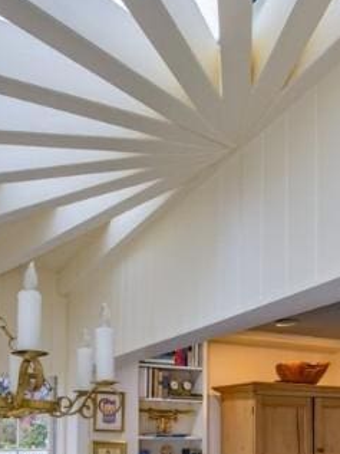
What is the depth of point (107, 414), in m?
5.398
